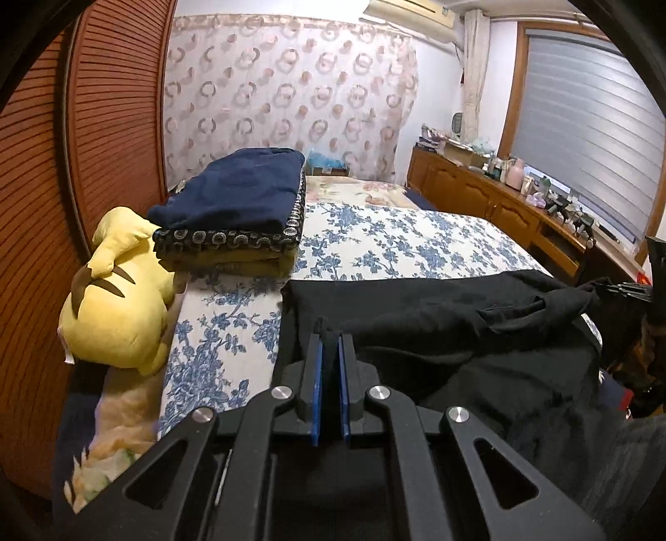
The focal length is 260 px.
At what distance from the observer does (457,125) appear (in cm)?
201.7

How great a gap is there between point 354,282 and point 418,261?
152 mm

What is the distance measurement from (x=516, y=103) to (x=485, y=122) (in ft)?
1.338

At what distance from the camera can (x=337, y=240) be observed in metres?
0.390

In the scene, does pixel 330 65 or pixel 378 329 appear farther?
pixel 330 65

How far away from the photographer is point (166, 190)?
111.7cm

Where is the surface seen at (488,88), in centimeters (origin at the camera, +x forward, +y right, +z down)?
(153.2, 145.7, -174.8)

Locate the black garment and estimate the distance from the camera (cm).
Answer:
[436, 307], 18.6 cm

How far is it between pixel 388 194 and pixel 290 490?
61.68 inches

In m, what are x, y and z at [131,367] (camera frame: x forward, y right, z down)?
(0.349, -0.370, 0.169)

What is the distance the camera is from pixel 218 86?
1.479 meters

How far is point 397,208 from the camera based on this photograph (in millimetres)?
546

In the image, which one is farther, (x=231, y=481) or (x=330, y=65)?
(x=330, y=65)

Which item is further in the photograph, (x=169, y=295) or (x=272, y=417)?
(x=169, y=295)

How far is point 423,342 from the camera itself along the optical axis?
17.3cm

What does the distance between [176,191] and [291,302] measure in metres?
1.287

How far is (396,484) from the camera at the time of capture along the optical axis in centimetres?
4.3

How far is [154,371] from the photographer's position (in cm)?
38.3
